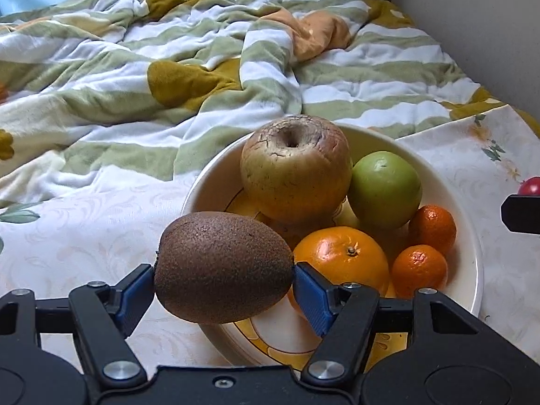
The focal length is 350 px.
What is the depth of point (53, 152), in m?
0.53
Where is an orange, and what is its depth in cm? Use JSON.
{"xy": [432, 226], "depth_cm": 19.0}
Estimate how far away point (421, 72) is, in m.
0.66
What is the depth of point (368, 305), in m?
0.09
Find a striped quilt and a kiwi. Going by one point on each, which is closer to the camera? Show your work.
Striped quilt: pixel (124, 83), depth: about 56.8 cm
Kiwi: pixel (223, 268), depth: about 12.8 cm
Comparison: 12.8 < 56.8
Closer to the camera: kiwi
